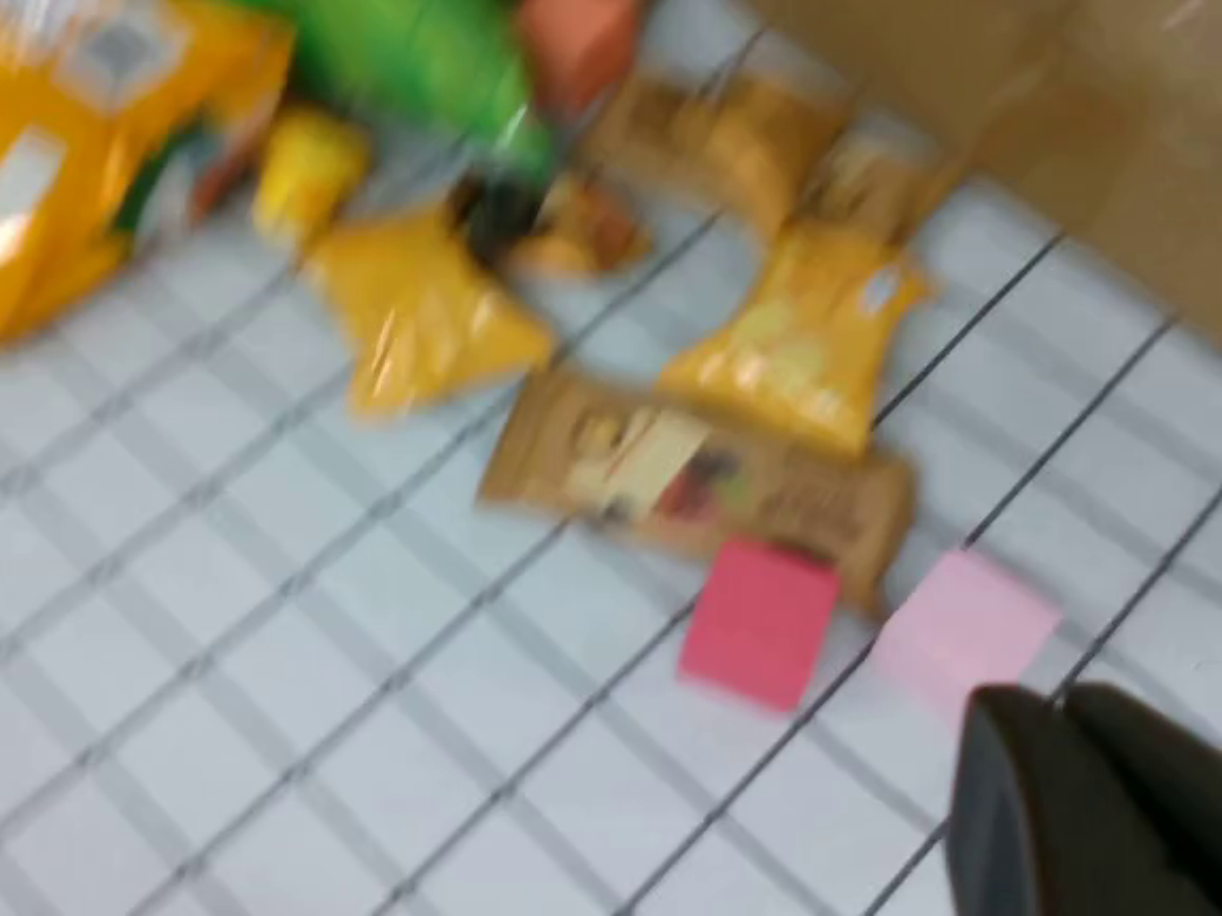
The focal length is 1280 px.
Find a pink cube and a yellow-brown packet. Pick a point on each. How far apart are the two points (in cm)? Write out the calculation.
Pink cube: pixel (974, 628), depth ≈ 36.9 cm
Yellow-brown packet: pixel (672, 475), depth ≈ 41.5 cm
Difference across the image ≈ 9.1 cm
Depth difference = 41.5 - 36.9 = 4.6 cm
Distance = √(difference across the image² + depth difference²) = √(9.1² + 4.6²) = 10.2 cm
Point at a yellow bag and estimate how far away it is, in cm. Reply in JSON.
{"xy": [430, 326], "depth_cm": 44.1}
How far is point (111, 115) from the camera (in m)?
0.42
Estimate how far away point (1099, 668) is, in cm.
39.9
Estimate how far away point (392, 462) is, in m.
0.44
